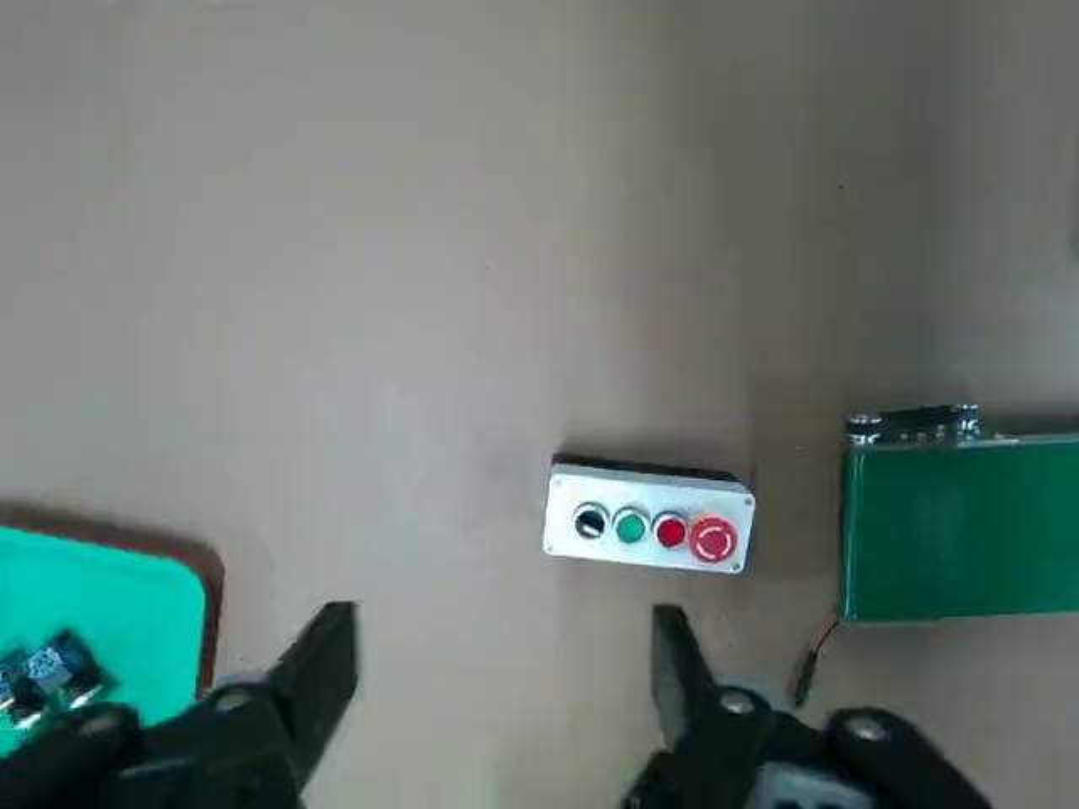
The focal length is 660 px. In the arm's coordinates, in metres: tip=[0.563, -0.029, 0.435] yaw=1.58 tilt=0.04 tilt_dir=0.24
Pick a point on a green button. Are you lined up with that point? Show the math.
Green button: at (631, 526)
Where the gripper would land: (536, 388)
Gap right in the picture: about 0.077 m
Gap up in the picture: about -0.104 m
Picture right, in the arm's axes = (cos(yaw), sin(yaw)) = (cos(1.58), sin(1.58)) = (-0.009, 1.000)
Picture up, in the arm's axes = (-sin(yaw), cos(yaw)) = (-1.000, -0.009)
Move = gap right * picture right + gap up * picture up = 0.077 * (-0.009, 1.000) + (-0.104) * (-1.000, -0.009) = (0.103, 0.078) m
Goal = tip + move = (0.563, -0.029) + (0.103, 0.078) = (0.666, 0.049) m
Length of the move = sqrt(0.103^2 + 0.078^2) = 0.129 m
Lined up (within 0.02 m)? 0.129 >= 0.02, so no
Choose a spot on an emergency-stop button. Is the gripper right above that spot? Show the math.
Emergency-stop button: at (713, 538)
Where the gripper would land: (536, 388)
Gap right in the picture: about 0.142 m
Gap up in the picture: about -0.110 m
Picture right, in the arm's axes = (cos(yaw), sin(yaw)) = (cos(1.58), sin(1.58)) = (-0.009, 1.000)
Picture up, in the arm's axes = (-sin(yaw), cos(yaw)) = (-1.000, -0.009)
Move = gap right * picture right + gap up * picture up = 0.142 * (-0.009, 1.000) + (-0.110) * (-1.000, -0.009) = (0.109, 0.143) m
Goal = tip + move = (0.563, -0.029) + (0.109, 0.143) = (0.672, 0.114) m
Length of the move = sqrt(0.109^2 + 0.143^2) = 0.180 m
Lined up (within 0.02 m)? 0.180 >= 0.02, so no
